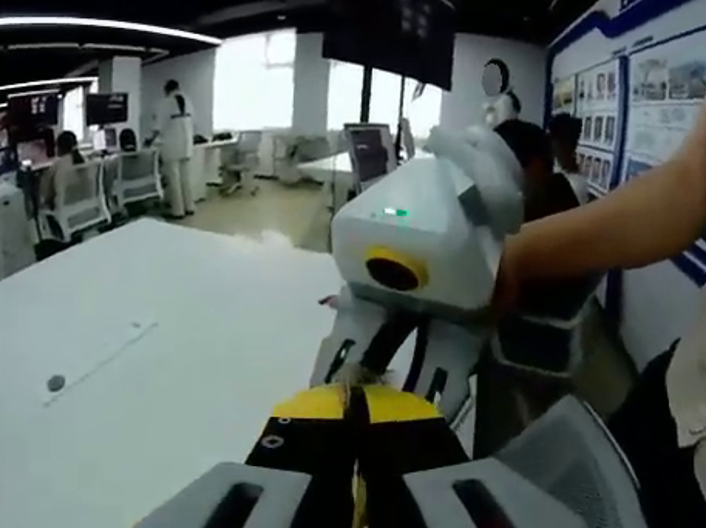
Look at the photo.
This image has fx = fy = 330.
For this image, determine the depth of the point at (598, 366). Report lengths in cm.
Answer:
146.4 centimetres or so.
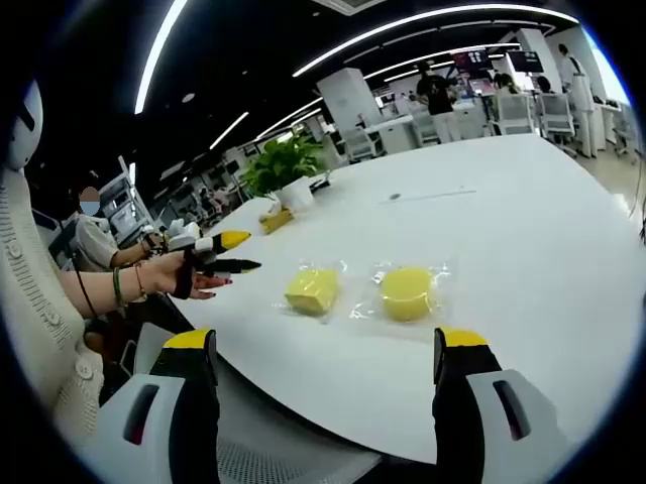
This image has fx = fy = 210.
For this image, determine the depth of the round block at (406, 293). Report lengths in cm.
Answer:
26.8 centimetres or so.
